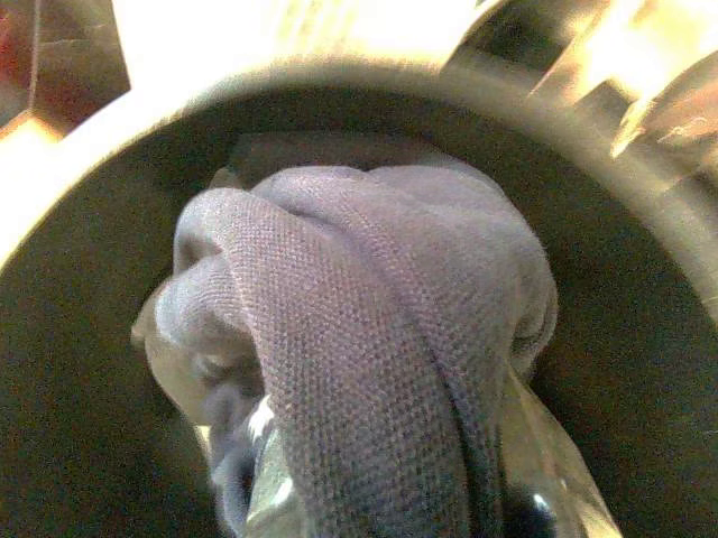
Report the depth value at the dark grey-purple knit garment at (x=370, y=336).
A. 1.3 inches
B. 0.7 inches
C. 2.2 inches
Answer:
C
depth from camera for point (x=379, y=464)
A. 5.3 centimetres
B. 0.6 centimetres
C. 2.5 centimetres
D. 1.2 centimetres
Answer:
A
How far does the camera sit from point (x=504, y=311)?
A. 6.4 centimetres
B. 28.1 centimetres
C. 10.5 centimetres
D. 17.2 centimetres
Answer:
A
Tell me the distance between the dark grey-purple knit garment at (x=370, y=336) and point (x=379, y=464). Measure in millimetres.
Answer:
15 millimetres.
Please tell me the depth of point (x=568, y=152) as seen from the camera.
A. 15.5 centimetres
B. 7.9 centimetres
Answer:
A
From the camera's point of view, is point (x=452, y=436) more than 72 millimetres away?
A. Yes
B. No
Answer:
B
